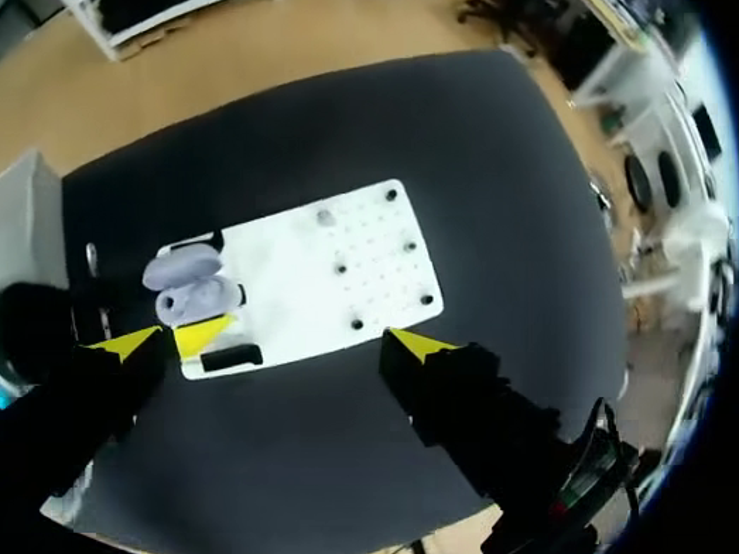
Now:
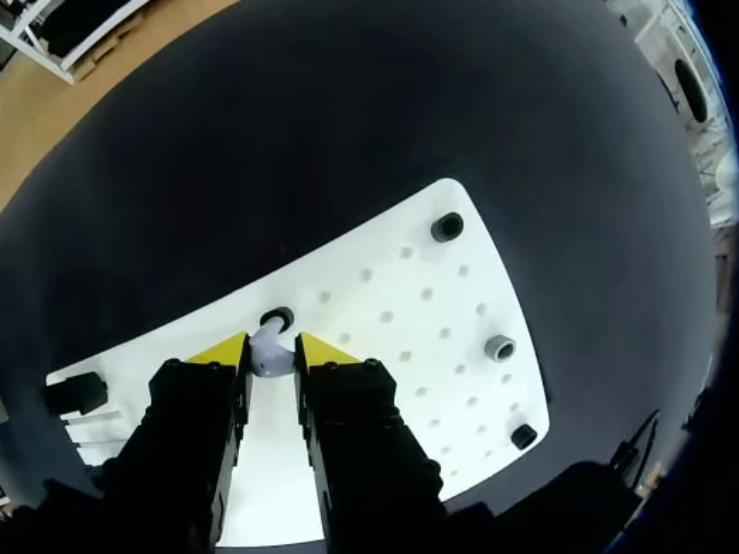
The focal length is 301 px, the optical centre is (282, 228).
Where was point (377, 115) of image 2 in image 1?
[373, 151]
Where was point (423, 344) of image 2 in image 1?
[378, 237]
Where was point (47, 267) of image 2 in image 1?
[179, 185]
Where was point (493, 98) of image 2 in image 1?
[427, 152]
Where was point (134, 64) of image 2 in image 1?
[178, 60]
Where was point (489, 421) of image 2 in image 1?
[408, 284]
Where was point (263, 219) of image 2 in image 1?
[321, 181]
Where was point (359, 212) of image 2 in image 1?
[359, 186]
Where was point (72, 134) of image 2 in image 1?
[209, 117]
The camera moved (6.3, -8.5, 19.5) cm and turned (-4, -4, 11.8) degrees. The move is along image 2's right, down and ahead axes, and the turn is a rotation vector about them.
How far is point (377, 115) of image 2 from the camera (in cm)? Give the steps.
In image 1: (373, 151)
Lens distortion: too large to triangulate
Depth by eye: about 13.7 cm
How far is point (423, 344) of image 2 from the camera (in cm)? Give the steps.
In image 1: (378, 237)
Lens distortion: too large to triangulate
Depth by eye: about 11.1 cm
